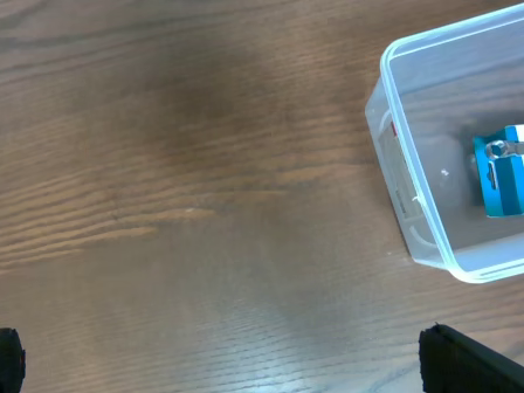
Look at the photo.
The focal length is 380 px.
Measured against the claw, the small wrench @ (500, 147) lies right.
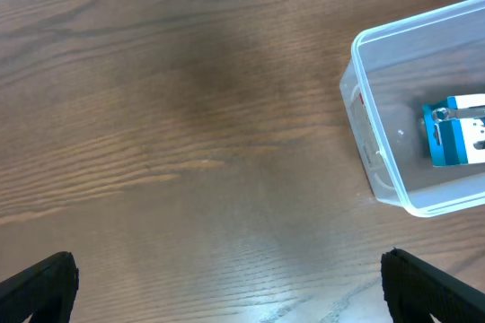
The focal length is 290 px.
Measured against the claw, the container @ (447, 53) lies right.
